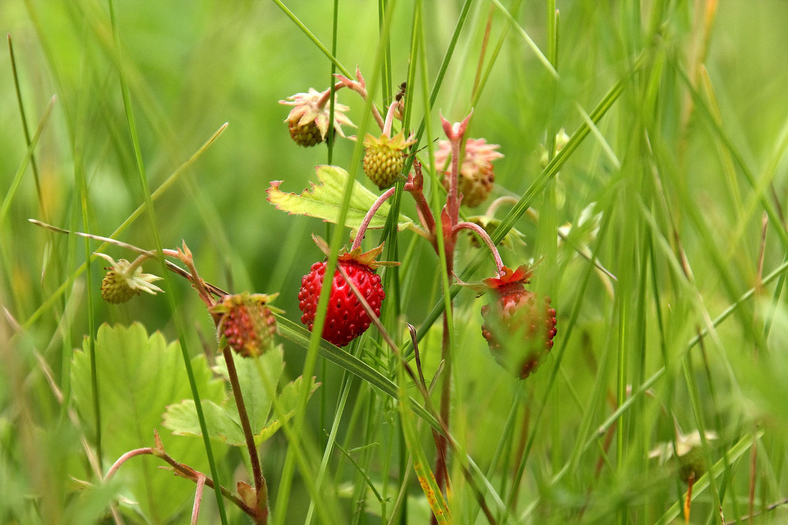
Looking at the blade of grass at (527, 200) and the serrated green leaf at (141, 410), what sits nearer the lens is the blade of grass.
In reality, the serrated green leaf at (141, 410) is two centimetres wide.
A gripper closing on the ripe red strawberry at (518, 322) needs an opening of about one centimetre.
